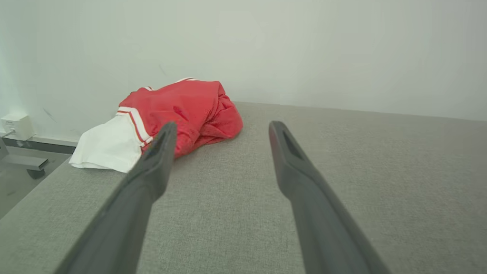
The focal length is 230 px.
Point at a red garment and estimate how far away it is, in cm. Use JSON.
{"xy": [192, 103], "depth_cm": 31.5}
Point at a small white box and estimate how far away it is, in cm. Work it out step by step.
Location: (15, 121)
Edges: (12, 113), (22, 140)
Span in the image = √((22 - 12)² + (140 - 113)²) = 29 px
True span ≈ 10.5 cm
Depth = focal length × true span / span in the image = 230 × 10.5 / 29 = 83.3 cm
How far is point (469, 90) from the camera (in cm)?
57.5
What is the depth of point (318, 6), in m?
0.549
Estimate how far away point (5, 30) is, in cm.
69.0
